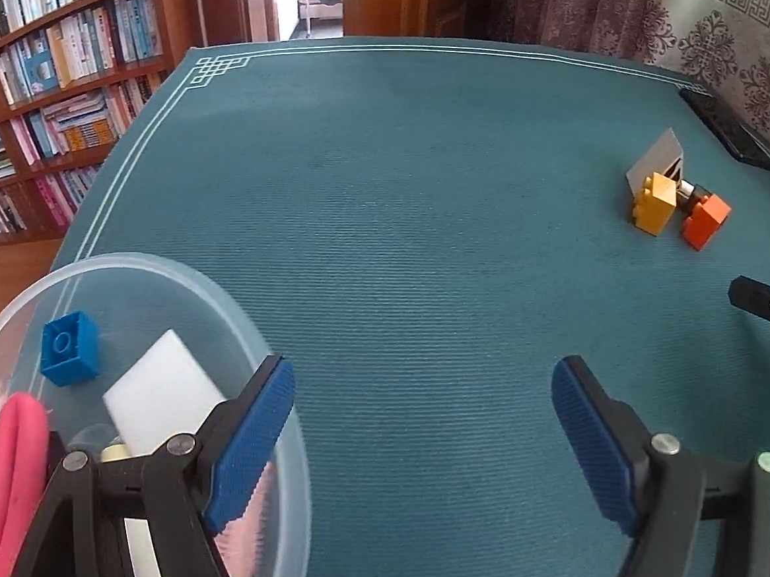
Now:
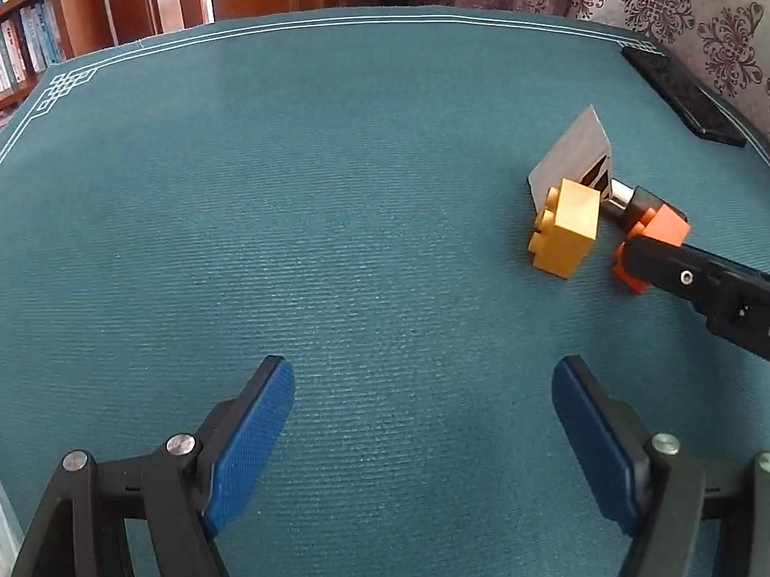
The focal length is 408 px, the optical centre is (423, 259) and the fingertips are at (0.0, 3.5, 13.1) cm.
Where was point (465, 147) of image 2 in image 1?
[581, 152]
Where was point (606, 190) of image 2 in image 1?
[678, 183]
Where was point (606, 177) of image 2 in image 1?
[679, 173]
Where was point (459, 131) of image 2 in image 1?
[575, 141]
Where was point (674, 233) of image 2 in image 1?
[720, 213]
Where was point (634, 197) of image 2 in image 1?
[694, 190]
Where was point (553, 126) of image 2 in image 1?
[637, 144]
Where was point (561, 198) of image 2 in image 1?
[654, 183]
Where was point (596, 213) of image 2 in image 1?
[674, 194]
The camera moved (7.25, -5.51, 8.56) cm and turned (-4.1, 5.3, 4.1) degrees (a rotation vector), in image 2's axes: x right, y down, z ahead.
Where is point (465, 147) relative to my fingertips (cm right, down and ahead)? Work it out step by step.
Same point in image 1: (581, 152)
Lens distortion: too large to triangulate
Estimated depth ≈ 23.8 cm
Right of the camera ≈ 2.5 cm
Down from the camera ≈ -6.7 cm
From the fingertips = (right, down, depth) - fingertips = (2.5, -6.7, 23.8) - (0.0, 3.5, 13.1) = (2.5, -10.2, 10.7) cm
Between the fingers? no
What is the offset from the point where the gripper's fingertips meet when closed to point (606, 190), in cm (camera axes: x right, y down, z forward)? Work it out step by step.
Same point in image 1: (678, 183)
Lens distortion: too large to triangulate
Estimated depth ≈ 18.6 cm
Right of the camera ≈ 9.1 cm
Down from the camera ≈ -3.4 cm
From the fingertips = (right, down, depth) - fingertips = (9.1, -3.4, 18.6) - (0.0, 3.5, 13.1) = (9.1, -6.9, 5.5) cm
Between the fingers? no
